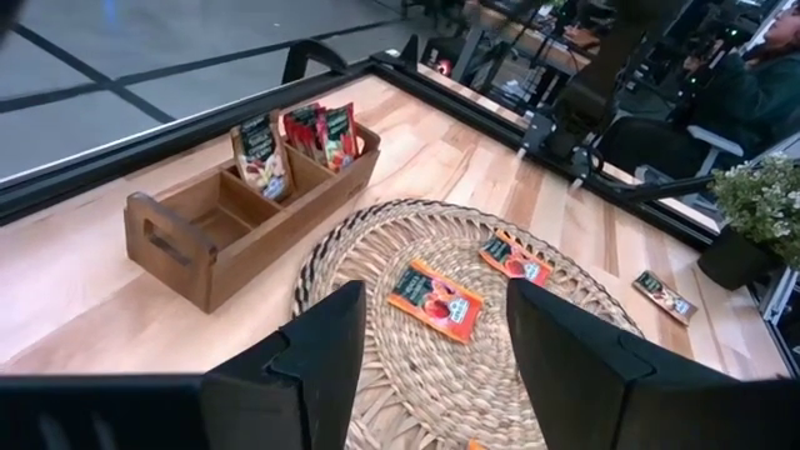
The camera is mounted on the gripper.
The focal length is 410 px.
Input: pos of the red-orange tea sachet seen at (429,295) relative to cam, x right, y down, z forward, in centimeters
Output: [2.4, 6.0, 36.1]
